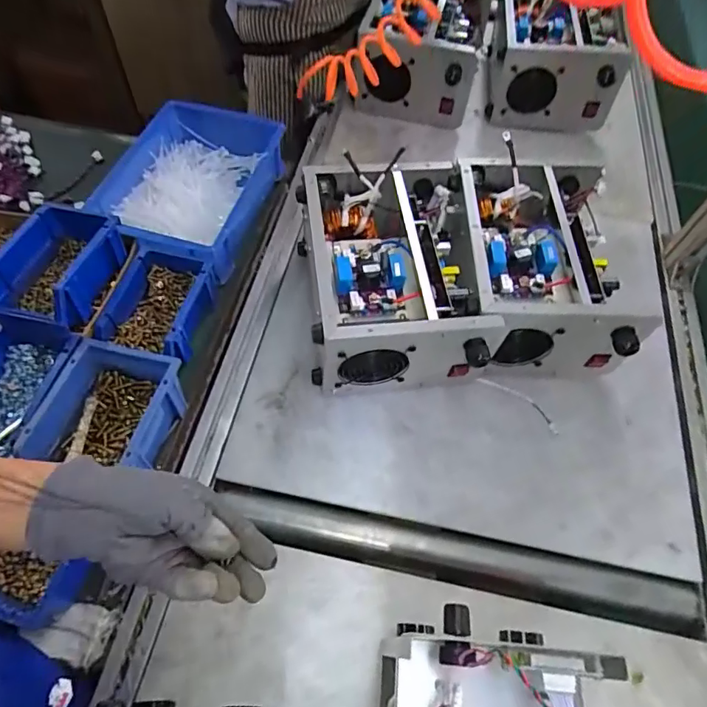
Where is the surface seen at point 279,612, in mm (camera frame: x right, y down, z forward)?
(-81, 284, 548)

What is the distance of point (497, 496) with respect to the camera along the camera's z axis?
628 mm

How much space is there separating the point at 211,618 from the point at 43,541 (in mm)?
280

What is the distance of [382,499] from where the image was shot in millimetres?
620

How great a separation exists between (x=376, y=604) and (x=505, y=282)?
1.345ft

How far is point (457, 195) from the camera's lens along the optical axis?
0.710 m

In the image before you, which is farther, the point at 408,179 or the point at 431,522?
the point at 408,179

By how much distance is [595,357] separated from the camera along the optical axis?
0.658 meters

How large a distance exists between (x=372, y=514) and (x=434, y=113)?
2.446 ft

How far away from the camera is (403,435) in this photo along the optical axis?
2.130 feet

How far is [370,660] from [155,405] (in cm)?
36.0

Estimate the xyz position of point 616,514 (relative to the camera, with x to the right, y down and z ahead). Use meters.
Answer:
(0.324, 0.198, 0.614)

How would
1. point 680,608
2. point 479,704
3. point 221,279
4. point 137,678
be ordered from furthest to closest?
point 221,279 > point 680,608 > point 137,678 > point 479,704

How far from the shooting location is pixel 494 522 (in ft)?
2.012

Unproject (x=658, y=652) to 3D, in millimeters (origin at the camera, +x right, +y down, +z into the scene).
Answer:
(326, 319, 533)

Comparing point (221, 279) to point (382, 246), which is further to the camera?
point (221, 279)

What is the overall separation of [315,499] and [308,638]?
0.151 meters

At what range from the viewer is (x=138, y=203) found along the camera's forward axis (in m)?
0.744

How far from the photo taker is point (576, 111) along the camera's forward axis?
926 mm

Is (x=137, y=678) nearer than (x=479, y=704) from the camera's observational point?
No

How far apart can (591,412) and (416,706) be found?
435mm

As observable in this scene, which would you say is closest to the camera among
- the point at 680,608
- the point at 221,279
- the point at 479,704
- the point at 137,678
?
the point at 479,704

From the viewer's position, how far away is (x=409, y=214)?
636 mm
